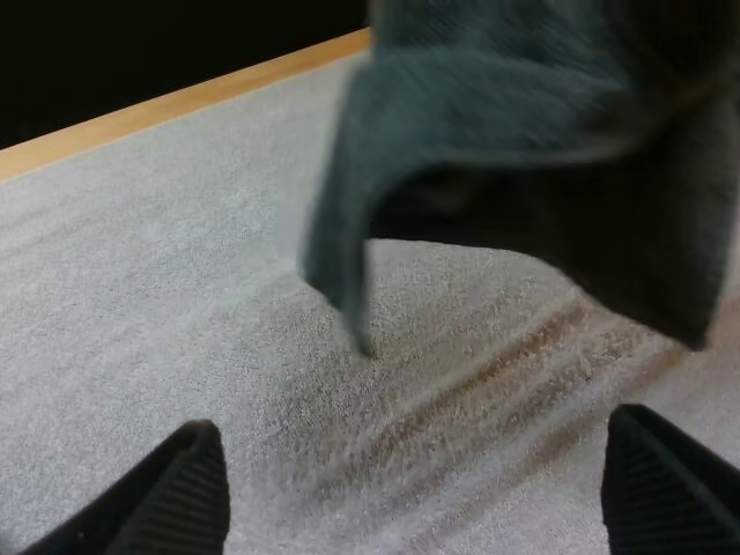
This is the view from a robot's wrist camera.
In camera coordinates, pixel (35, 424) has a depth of 444 mm.
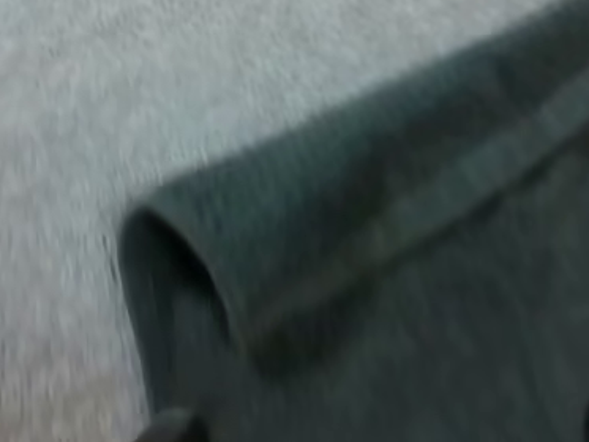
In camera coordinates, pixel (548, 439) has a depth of 351 mm.
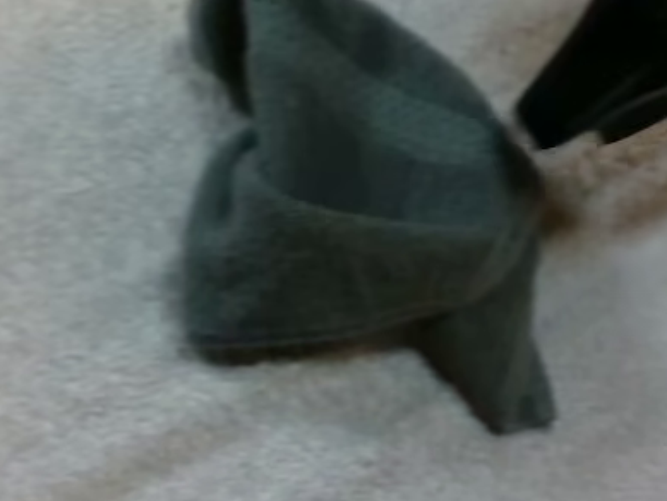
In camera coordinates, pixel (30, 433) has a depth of 348 mm.
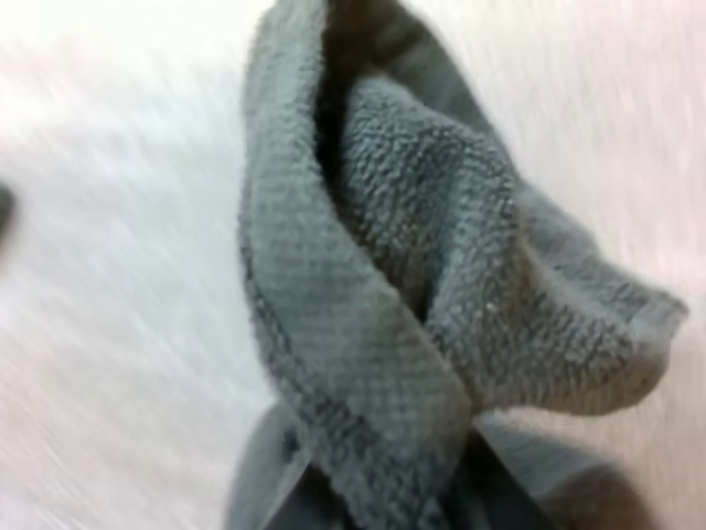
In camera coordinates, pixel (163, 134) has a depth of 462 mm.
